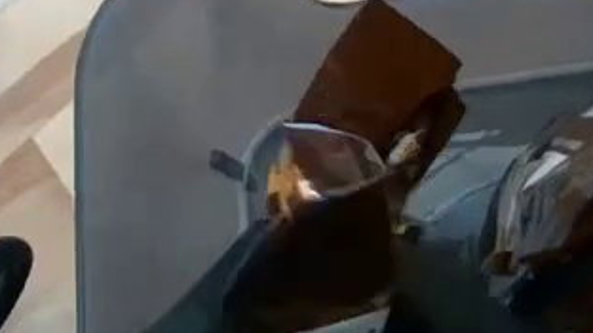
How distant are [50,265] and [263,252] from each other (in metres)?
0.133

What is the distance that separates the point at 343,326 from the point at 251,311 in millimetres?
15

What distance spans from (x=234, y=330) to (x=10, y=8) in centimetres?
18.7

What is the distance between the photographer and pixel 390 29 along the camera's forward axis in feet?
0.324

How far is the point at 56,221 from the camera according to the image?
191mm

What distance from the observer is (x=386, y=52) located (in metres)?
0.098

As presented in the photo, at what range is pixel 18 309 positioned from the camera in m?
0.187

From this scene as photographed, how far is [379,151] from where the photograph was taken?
0.312 feet

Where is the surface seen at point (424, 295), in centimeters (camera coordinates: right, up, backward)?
(1.5, -1.6, -7.7)

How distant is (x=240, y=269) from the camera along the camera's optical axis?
3.11 inches

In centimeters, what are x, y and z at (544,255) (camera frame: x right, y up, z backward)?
(3.9, -1.4, -10.3)

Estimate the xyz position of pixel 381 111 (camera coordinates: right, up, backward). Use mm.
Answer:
(13, 9, -97)

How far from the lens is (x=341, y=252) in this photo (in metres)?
0.081

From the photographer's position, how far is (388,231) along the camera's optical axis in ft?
0.273

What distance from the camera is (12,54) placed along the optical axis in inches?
8.09

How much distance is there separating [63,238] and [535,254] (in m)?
0.141
